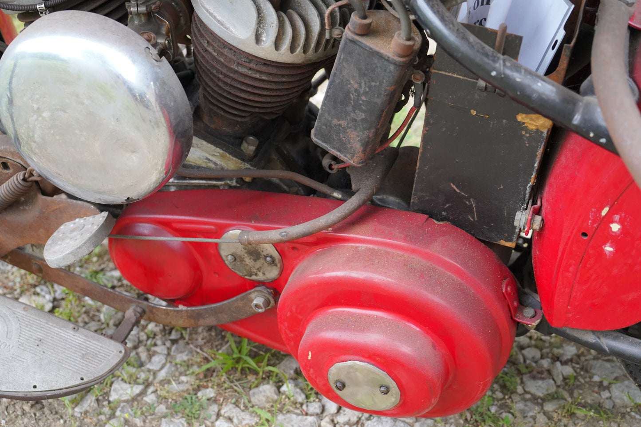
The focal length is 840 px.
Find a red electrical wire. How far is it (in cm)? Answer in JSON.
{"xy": [388, 140], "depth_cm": 94.1}
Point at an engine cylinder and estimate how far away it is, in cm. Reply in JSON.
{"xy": [243, 84], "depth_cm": 95.6}
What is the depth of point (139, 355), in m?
1.23
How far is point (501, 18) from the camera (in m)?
0.86
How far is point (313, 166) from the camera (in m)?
1.18
